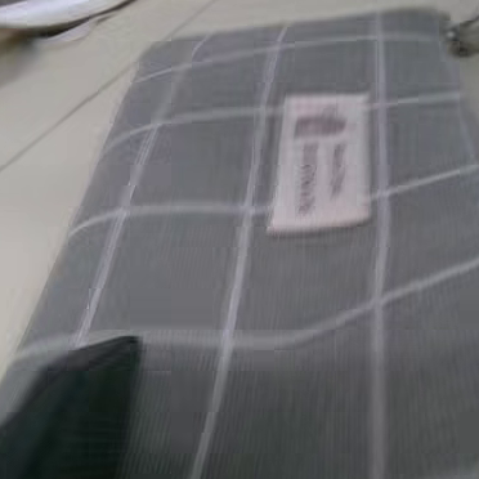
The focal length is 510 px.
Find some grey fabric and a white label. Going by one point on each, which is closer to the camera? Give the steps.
Grey fabric: pixel (358, 412), depth ≈ 8.4 cm
White label: pixel (321, 193), depth ≈ 12.3 cm
Depths: 8.4 < 12.3
Closer to the camera: grey fabric
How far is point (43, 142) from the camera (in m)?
0.24
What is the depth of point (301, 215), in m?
0.12
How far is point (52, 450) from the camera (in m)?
0.06
